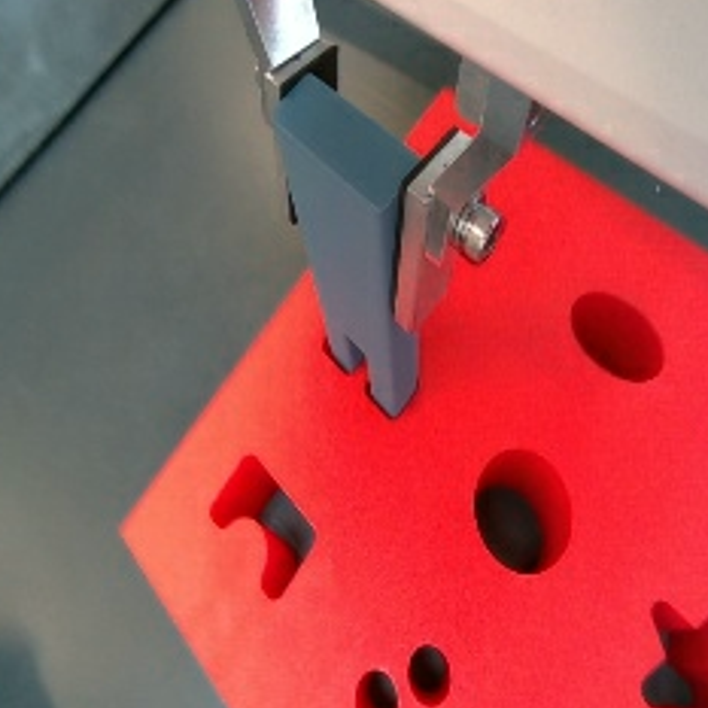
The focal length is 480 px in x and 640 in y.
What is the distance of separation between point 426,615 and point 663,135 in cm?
14.2

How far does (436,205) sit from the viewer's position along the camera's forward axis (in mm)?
101

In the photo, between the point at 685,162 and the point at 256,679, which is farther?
the point at 256,679

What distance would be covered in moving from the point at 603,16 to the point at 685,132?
16 mm

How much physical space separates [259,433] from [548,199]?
15.2 cm

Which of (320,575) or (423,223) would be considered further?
(320,575)

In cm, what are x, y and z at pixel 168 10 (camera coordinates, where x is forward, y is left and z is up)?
(36.6, 14.8, 20.6)

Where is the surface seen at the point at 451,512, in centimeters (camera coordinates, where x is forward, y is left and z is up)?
(18.2, -3.7, -4.5)

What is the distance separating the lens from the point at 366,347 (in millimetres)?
166

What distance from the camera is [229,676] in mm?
172

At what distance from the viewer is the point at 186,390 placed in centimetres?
26.3

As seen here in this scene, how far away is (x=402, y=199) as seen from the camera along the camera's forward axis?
10.8 cm

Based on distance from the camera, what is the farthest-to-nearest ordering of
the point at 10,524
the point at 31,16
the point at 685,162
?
the point at 31,16 → the point at 10,524 → the point at 685,162

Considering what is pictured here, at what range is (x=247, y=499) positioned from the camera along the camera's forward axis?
8.51 inches

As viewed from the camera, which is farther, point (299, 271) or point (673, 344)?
point (299, 271)

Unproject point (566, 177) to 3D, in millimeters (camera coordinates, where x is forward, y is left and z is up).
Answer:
(221, -98, 61)

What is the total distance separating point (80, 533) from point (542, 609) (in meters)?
0.22

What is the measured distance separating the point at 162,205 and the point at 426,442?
217mm

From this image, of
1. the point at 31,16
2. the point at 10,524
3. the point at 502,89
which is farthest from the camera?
the point at 31,16

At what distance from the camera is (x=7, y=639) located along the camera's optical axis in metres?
0.23

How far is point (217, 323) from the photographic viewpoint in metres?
0.27

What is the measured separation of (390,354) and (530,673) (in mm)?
94

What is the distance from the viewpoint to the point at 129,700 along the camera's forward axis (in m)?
0.22
